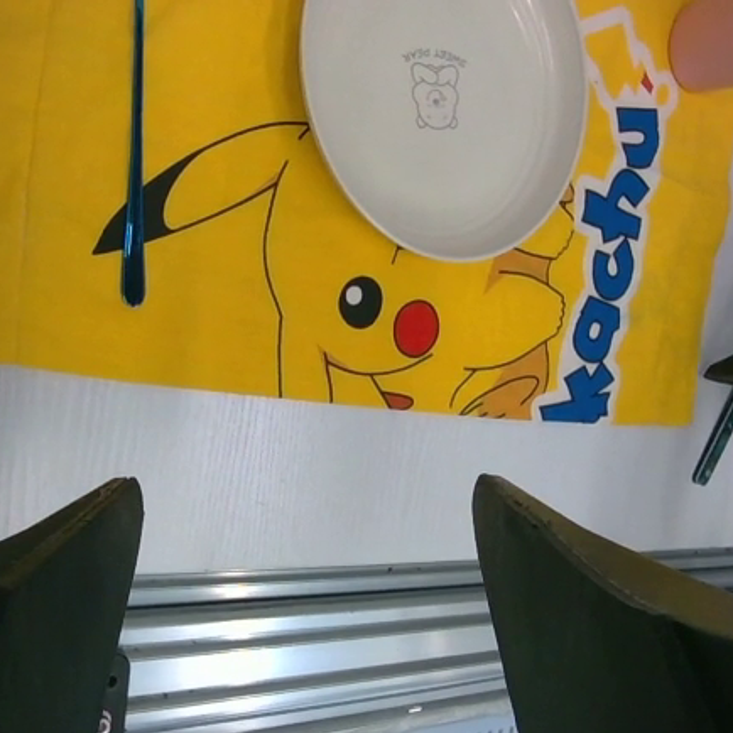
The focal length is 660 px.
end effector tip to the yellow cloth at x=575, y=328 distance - 14.8 in
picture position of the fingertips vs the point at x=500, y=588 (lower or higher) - higher
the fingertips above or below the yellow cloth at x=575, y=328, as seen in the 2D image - below
